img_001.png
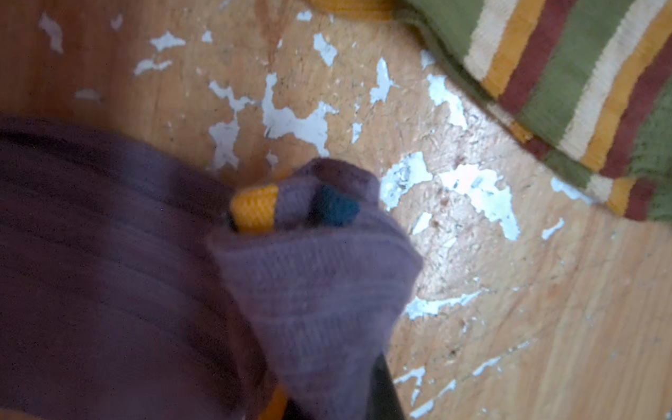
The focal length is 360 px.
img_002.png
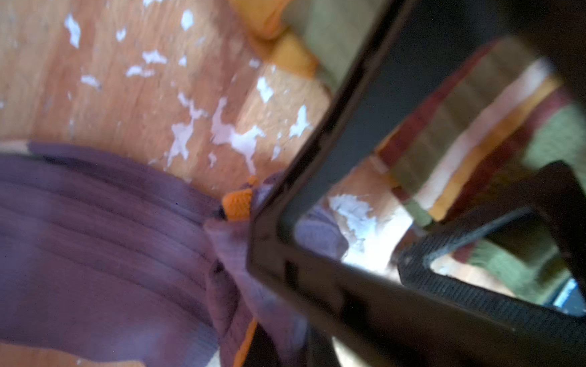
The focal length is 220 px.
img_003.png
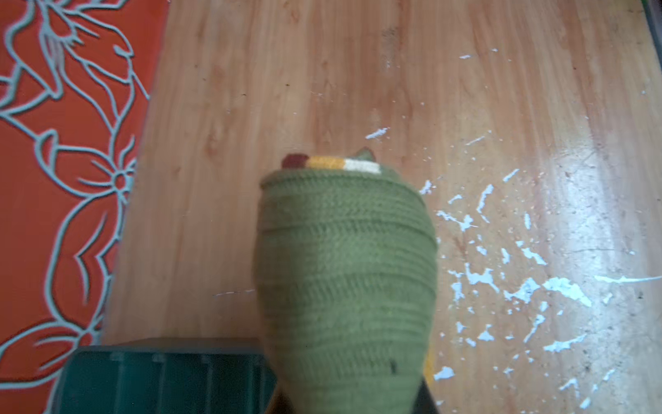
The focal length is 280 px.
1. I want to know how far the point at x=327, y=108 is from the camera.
37.9 centimetres
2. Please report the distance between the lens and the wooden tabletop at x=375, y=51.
36.7 centimetres
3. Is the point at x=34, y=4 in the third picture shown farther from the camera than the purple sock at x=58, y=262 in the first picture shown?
yes
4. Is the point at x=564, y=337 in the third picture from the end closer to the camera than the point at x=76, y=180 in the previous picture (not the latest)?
no
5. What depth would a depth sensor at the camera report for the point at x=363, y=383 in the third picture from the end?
7.5 centimetres
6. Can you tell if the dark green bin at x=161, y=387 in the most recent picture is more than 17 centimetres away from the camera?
yes
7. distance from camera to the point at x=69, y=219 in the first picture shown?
12.3 centimetres
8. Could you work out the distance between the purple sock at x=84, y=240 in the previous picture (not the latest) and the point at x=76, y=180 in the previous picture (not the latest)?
2.7 centimetres
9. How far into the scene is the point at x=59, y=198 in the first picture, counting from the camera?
12.1 centimetres
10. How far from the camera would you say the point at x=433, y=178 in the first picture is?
13.1 centimetres
